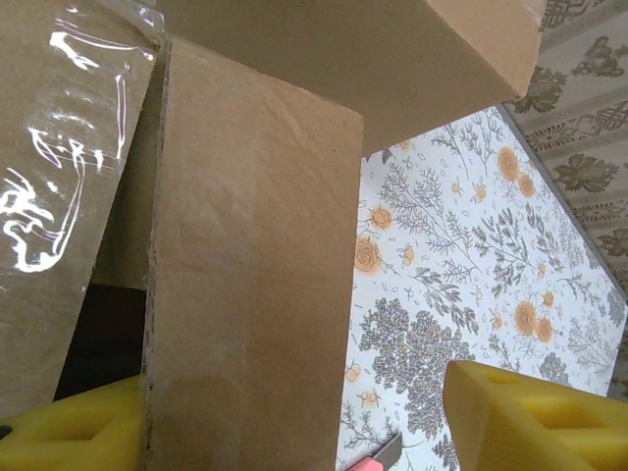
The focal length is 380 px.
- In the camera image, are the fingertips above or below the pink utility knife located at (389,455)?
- Above.
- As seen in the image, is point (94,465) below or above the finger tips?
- Below.
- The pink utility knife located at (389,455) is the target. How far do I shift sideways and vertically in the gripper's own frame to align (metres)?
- 0.06 metres right, 0.23 metres down.
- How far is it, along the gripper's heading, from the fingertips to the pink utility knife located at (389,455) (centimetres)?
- 14 centimetres.
